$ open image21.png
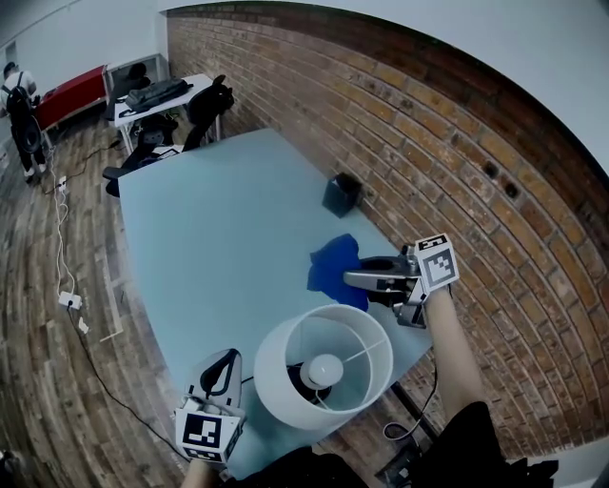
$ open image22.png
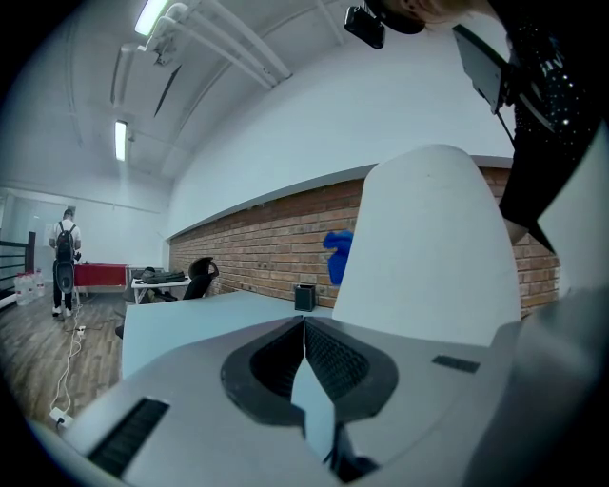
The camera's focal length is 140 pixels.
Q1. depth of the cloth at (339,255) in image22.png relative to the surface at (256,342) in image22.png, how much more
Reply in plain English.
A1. How much farther the cloth at (339,255) in image22.png is than the surface at (256,342) in image22.png from the camera: 21.7 cm.

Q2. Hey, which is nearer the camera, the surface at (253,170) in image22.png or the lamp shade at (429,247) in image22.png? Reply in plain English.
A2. Weighing the surface at (253,170) in image22.png against the lamp shade at (429,247) in image22.png for camera distance, the nearer is the lamp shade at (429,247) in image22.png.

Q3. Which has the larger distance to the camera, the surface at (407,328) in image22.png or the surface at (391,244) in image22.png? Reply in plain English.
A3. Between the surface at (407,328) in image22.png and the surface at (391,244) in image22.png, the greater distance from the camera belongs to the surface at (391,244) in image22.png.

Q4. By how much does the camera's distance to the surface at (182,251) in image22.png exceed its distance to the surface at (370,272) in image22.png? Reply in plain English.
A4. Seen from the camera, the surface at (182,251) in image22.png lies further off than the surface at (370,272) in image22.png by about 213.5 cm.

